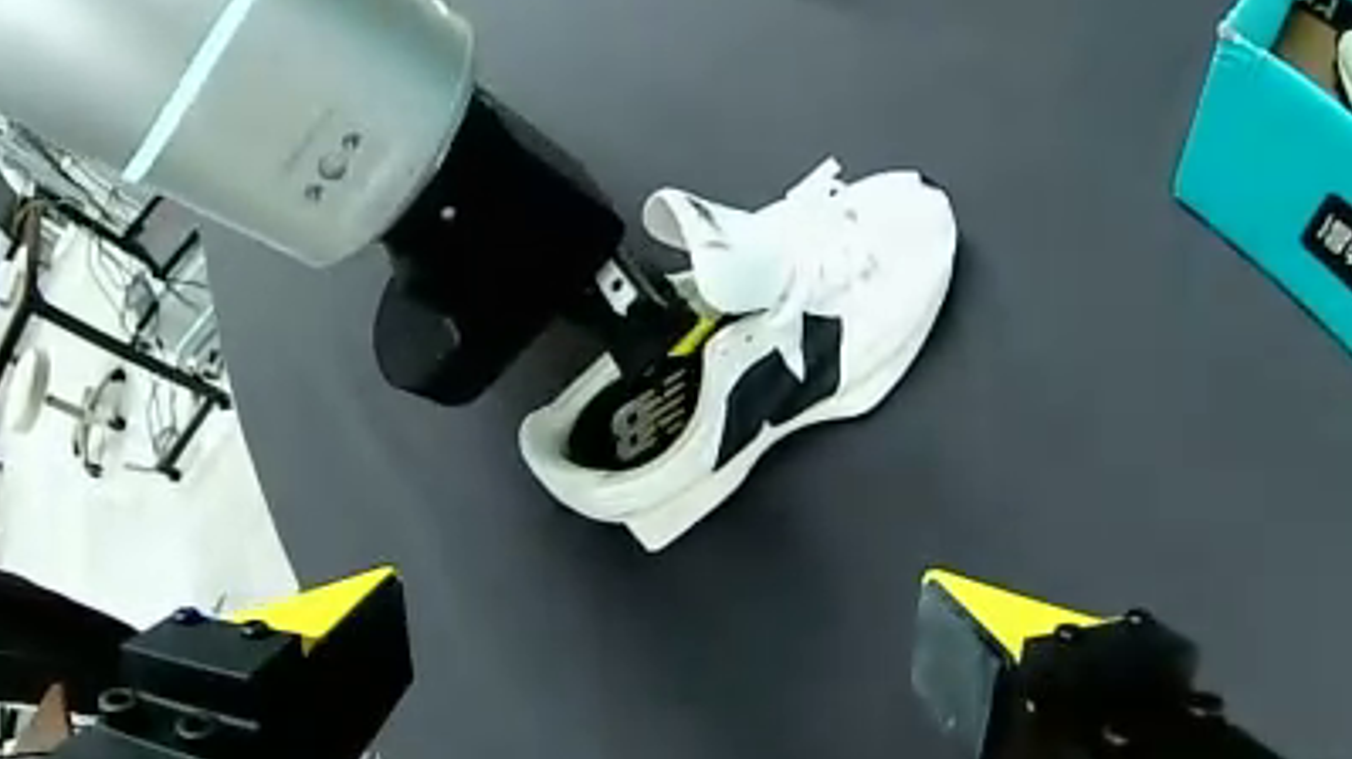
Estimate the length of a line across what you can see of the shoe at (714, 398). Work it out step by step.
Real size ~ 24.1 cm
Endpoints: (637, 537), (839, 177)
Size in the image = sqrt((839 - 637)**2 + (537 - 177)**2) = 413 px
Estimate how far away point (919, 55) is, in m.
0.510
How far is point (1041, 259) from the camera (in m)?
0.411
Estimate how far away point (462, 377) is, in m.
0.267
